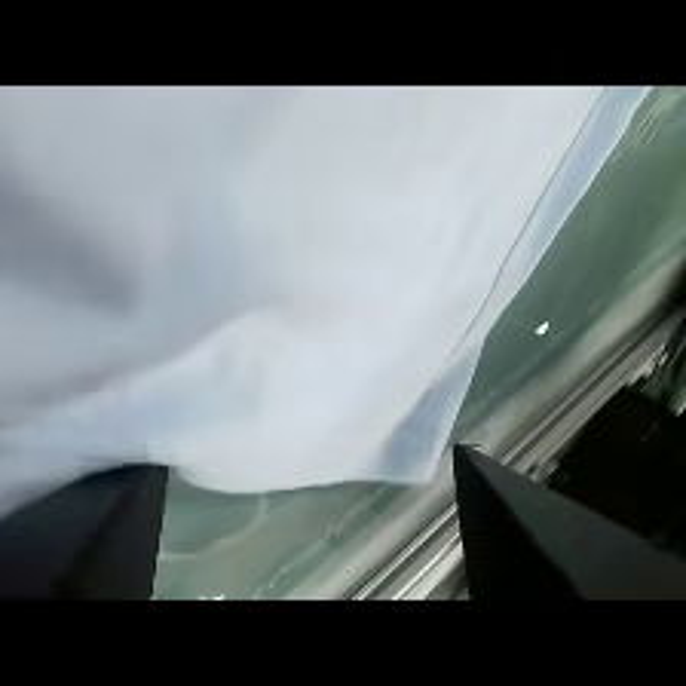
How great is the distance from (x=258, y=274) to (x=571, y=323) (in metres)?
0.237

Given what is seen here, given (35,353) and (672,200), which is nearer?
(35,353)

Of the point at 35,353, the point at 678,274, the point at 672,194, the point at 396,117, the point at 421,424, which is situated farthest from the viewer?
the point at 678,274

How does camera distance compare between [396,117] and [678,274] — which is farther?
[678,274]

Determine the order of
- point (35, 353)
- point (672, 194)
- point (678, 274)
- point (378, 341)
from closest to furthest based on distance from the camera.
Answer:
point (35, 353) → point (378, 341) → point (672, 194) → point (678, 274)

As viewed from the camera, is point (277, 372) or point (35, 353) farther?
point (277, 372)

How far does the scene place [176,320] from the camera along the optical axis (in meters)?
0.166

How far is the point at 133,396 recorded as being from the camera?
16.9 cm

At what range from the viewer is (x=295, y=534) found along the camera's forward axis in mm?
269

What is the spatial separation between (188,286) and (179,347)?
0.053 feet

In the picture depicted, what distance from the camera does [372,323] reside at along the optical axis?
0.229 meters

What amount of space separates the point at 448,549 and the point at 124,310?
0.917 feet

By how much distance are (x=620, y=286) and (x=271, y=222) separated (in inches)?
11.08

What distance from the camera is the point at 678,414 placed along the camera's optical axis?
1.434 feet

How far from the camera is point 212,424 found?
19.7 centimetres

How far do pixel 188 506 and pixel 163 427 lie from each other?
0.121 feet

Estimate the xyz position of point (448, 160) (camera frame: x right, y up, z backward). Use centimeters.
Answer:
(3.7, 5.6, -21.2)

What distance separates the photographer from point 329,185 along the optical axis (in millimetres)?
180

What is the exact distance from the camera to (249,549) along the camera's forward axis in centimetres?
24.9

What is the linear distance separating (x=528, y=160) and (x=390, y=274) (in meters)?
0.068

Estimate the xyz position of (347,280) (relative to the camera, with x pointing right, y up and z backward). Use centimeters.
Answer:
(0.8, 2.1, -20.7)

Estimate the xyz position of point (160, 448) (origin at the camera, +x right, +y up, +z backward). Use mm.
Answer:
(-40, -24, -186)

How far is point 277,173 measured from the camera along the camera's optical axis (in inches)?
6.48
